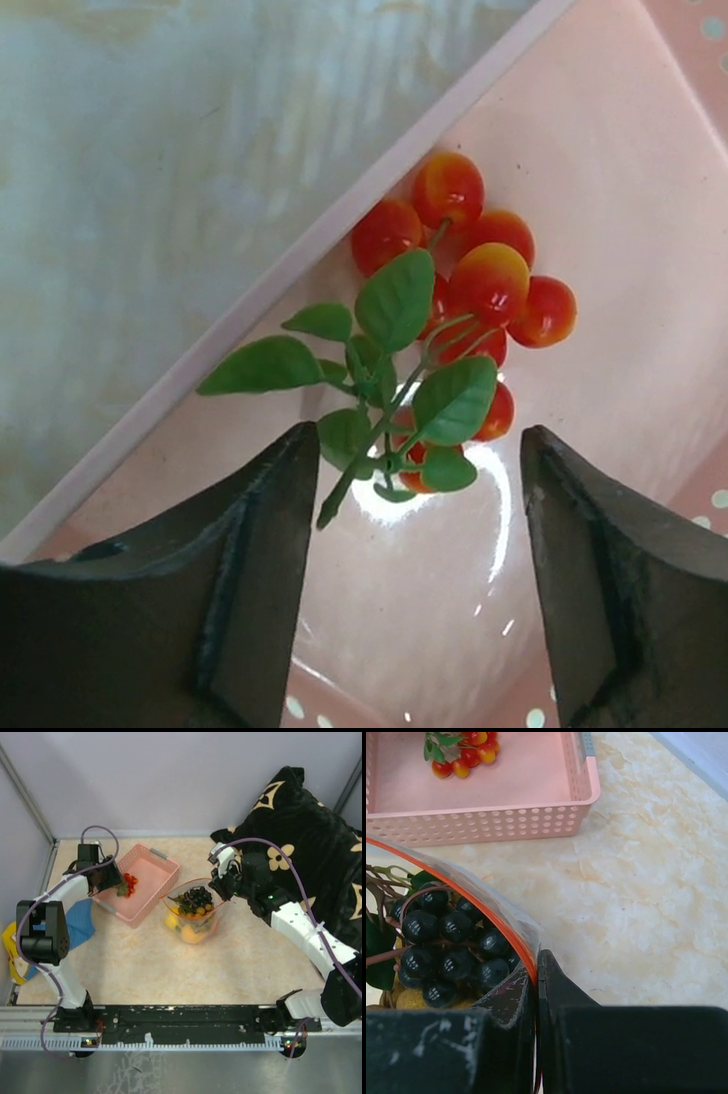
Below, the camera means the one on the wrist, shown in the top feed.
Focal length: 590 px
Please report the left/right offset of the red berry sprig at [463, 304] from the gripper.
Right by 12 mm

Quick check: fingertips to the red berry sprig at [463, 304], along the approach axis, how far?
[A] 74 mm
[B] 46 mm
[B]

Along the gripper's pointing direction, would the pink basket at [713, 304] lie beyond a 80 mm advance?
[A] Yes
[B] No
[A]

